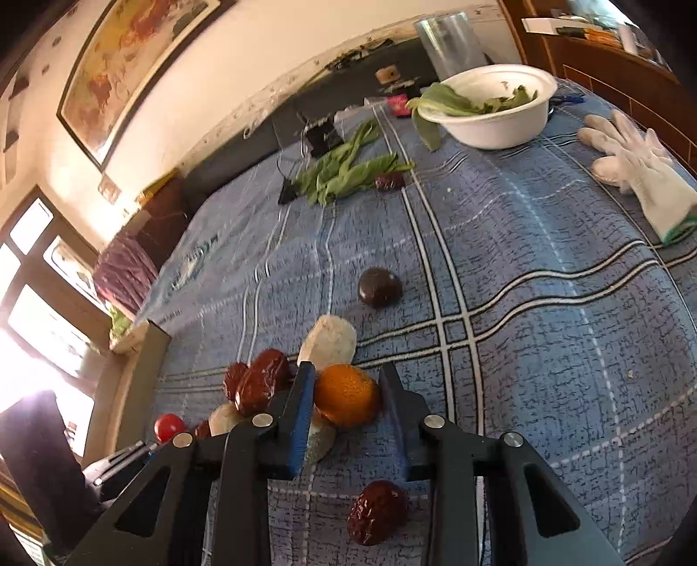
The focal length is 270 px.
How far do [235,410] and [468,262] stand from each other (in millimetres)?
168

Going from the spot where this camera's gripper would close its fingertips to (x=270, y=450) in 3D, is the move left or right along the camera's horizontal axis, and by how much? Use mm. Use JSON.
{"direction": "left", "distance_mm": 23}

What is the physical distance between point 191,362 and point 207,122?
1.717 meters

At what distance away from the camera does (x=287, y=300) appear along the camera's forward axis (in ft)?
0.683

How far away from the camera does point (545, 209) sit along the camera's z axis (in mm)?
131

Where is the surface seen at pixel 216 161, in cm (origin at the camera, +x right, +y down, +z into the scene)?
(-74.6, -81.1, 127.9)

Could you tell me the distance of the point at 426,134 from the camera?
239 mm

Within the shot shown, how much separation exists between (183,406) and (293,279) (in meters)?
0.162

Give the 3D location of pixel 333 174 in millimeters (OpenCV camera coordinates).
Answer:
(-14, -153, 299)

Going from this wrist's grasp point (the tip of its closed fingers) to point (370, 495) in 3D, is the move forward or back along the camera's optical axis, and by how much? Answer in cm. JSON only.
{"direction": "back", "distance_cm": 4.1}

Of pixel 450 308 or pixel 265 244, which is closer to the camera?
pixel 450 308

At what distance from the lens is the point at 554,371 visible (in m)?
0.086

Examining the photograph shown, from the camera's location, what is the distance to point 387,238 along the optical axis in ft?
0.634

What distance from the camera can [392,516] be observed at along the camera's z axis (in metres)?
0.081

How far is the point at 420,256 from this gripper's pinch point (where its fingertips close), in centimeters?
9.0

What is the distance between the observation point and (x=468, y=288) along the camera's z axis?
13.7cm

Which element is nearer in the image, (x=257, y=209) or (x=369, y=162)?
(x=369, y=162)

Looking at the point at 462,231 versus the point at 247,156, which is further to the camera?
the point at 247,156

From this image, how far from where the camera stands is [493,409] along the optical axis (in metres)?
0.094

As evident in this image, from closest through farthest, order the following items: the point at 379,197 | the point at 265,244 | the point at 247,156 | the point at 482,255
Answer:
the point at 482,255 < the point at 379,197 < the point at 265,244 < the point at 247,156

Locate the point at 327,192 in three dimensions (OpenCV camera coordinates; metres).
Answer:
(-0.017, -0.110, 0.255)

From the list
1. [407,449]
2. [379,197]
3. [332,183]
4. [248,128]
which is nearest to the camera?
[407,449]

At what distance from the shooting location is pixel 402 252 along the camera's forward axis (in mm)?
178

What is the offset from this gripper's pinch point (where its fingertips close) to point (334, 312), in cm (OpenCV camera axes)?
(-0.8, -2.8, 4.9)

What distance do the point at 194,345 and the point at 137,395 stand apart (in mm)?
100

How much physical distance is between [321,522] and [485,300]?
0.467 ft

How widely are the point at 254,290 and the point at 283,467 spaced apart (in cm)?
19.9
